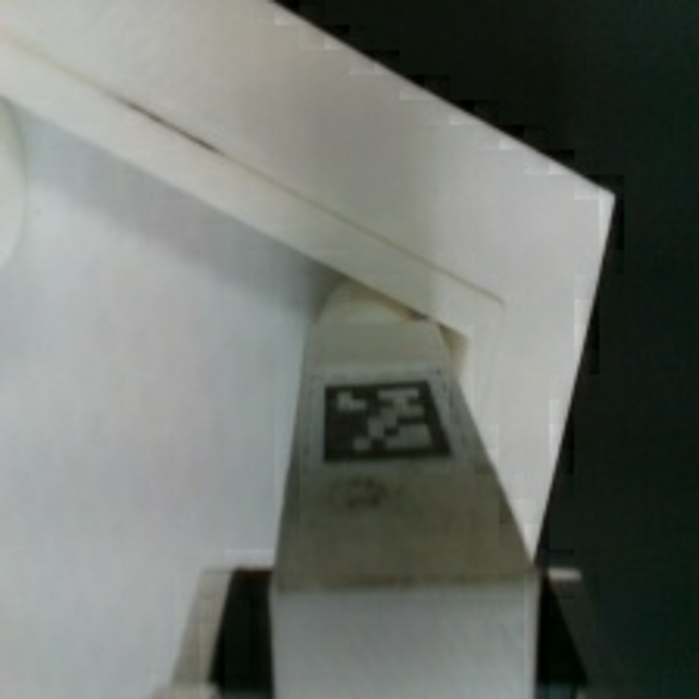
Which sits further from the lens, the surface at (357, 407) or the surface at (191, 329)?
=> The surface at (191, 329).
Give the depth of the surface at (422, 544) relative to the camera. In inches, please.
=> 2.5 inches from the camera.
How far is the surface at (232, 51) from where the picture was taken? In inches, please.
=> 4.2 inches or so.
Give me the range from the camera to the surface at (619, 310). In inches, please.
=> Looks like 5.7 inches.
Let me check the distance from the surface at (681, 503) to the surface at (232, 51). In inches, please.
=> About 6.0 inches, straight-line.
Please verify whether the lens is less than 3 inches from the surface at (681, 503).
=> Nope.
